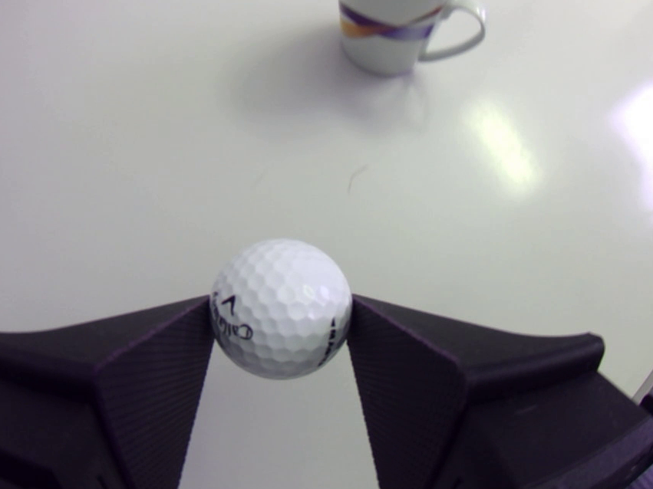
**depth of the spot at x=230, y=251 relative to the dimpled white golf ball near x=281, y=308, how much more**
The gap is 0.110 m.

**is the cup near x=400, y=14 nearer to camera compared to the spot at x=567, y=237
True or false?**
True.

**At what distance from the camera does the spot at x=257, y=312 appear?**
0.108 m or so.

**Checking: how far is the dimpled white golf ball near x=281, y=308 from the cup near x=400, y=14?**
That's roughly 0.166 m.

